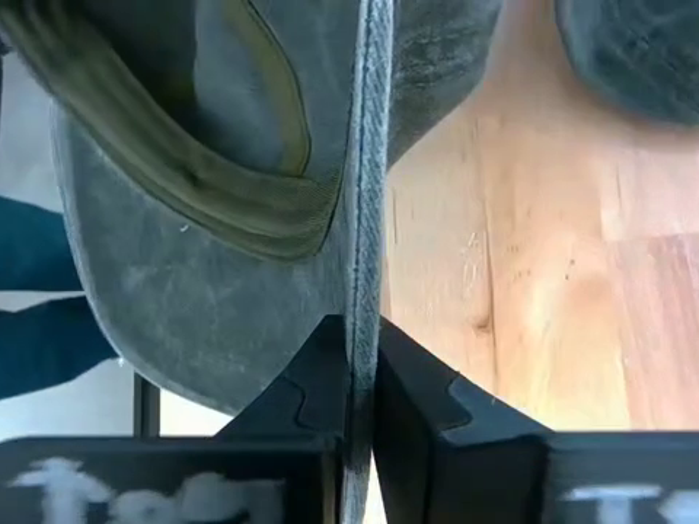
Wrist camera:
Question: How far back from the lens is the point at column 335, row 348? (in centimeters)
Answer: About 8.5 cm.

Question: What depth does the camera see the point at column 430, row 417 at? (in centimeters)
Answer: About 6.4 cm.

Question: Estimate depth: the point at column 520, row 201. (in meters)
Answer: About 0.207 m.

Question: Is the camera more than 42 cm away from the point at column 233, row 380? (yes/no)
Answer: No.

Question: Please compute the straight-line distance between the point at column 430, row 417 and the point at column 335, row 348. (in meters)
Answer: About 0.026 m.

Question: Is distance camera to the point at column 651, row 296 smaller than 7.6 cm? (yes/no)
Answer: No.

